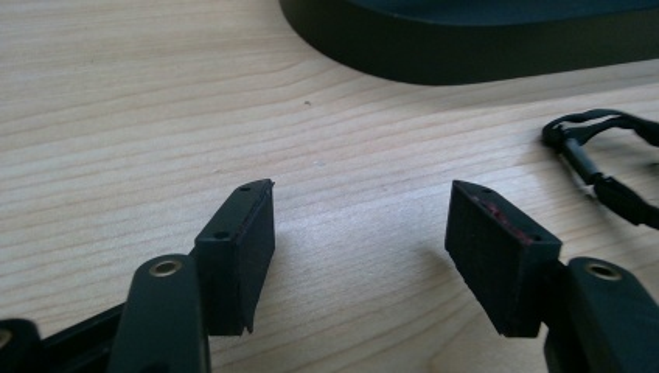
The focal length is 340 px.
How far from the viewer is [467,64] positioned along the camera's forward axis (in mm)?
139

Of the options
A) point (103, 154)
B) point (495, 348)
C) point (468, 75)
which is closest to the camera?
point (495, 348)

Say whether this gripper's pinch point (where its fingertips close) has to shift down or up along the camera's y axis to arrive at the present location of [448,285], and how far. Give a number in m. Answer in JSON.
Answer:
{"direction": "down", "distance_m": 0.023}

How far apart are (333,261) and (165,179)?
6.7 centimetres

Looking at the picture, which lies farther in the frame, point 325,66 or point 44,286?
point 325,66

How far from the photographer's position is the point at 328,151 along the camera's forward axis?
0.129 m

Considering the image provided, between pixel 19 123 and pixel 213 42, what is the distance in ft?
0.275

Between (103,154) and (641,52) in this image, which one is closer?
(103,154)

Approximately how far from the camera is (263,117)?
5.37 inches

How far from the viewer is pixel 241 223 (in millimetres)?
71

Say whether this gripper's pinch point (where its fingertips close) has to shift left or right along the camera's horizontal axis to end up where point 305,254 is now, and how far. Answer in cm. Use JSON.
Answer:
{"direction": "left", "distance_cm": 1.7}

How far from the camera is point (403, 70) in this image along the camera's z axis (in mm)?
143

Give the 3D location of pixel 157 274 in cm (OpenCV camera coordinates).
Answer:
(-3.1, 1.6, 6.1)

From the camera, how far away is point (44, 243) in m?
0.107

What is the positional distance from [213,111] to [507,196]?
11.8cm

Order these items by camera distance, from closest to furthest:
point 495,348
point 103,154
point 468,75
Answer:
point 495,348
point 103,154
point 468,75

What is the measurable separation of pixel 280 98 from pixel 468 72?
81 millimetres

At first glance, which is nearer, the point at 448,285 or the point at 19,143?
the point at 448,285

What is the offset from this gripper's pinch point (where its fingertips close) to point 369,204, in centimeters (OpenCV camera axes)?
(0.4, -0.1, 0.5)

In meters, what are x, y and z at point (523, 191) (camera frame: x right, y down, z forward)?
(0.071, 0.002, 0.123)

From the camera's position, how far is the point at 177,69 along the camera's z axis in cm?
14.9

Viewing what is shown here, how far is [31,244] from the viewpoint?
0.350 feet

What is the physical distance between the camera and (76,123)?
13.2cm

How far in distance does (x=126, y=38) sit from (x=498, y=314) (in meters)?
0.186

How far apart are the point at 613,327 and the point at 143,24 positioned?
0.202m

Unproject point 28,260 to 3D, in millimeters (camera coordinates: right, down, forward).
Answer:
(-94, 23, 104)

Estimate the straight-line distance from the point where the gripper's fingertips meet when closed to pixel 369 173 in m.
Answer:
0.018
